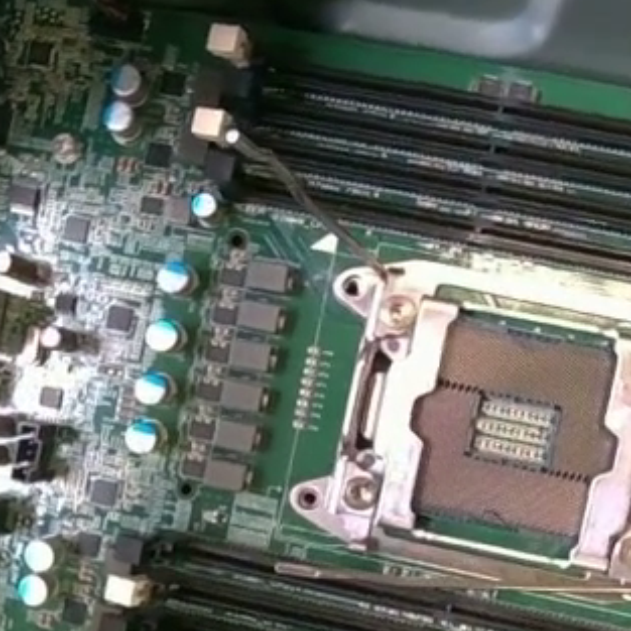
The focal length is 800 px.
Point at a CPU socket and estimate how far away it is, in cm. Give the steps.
Pixel: (519, 414)
Opposite edges: (480, 585), (547, 282)
Size in pixels = sqrt((547 - 480)^2 + (585 - 282)^2) = 310 px
True size: about 7.9 cm
Depth = focal length * true size / size in pixels = 800 * 7.9 / 310 = 20.4 cm
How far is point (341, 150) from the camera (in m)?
0.204
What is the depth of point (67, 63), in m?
0.211
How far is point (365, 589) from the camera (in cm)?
20.2
